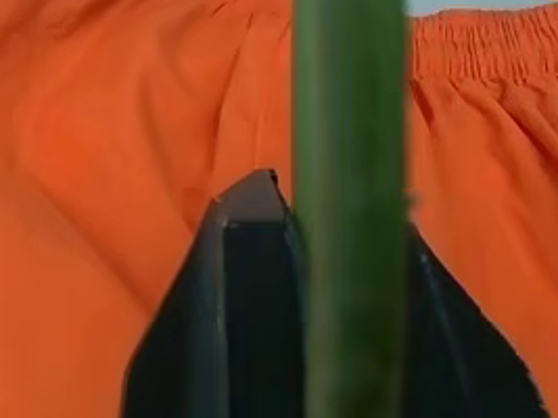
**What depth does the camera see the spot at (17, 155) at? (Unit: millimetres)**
229 millimetres, roughly.

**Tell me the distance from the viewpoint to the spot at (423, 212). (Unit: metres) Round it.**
About 0.25 metres.

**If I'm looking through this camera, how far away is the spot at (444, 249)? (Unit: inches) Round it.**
Close to 10 inches.

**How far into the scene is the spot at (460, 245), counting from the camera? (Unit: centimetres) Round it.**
About 25 centimetres from the camera.

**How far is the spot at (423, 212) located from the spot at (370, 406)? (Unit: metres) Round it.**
Best guess: 0.19 metres.

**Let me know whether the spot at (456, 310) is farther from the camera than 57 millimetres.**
yes

